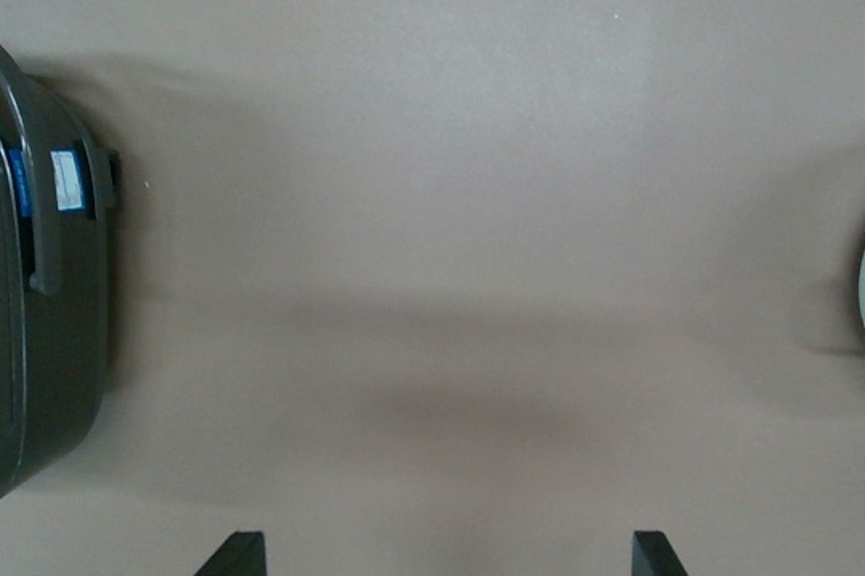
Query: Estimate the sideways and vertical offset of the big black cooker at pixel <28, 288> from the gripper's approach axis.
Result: 31.3 centimetres to the left, 5.4 centimetres up
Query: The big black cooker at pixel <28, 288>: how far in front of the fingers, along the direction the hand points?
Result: 27.2 centimetres
